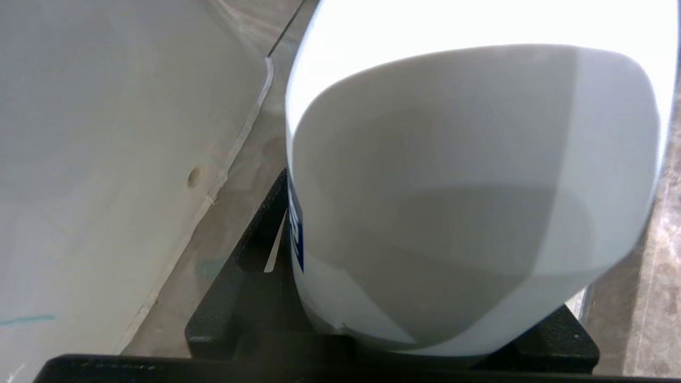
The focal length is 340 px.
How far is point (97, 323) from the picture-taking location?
8.27 inches

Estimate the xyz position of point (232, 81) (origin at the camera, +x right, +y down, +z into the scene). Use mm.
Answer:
(-89, -86, 263)

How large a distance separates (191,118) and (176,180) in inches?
1.72

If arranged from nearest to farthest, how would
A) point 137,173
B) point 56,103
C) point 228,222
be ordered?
point 56,103, point 137,173, point 228,222

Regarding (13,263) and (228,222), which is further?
(228,222)

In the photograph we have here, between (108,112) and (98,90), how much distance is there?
0.041 feet

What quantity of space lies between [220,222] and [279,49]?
17.0cm

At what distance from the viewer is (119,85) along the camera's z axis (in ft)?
0.575

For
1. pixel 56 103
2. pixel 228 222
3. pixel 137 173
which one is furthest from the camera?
pixel 228 222

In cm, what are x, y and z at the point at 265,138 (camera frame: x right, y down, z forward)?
(-7.2, -4.7, 30.1)

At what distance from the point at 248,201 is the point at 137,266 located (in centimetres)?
9.2

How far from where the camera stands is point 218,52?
0.779 feet

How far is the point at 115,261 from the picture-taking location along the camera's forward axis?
209 millimetres

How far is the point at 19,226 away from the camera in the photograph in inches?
5.96

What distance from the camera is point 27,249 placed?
0.517 ft

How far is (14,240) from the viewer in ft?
0.497

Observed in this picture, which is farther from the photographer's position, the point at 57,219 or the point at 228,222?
the point at 228,222

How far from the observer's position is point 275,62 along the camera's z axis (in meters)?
0.318

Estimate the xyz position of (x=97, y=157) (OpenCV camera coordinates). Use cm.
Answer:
(-13.1, -1.8, 17.6)

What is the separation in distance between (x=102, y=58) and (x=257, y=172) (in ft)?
0.470

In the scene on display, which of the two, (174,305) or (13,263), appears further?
(174,305)

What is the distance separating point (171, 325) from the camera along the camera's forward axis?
0.830ft

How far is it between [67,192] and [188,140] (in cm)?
8.3
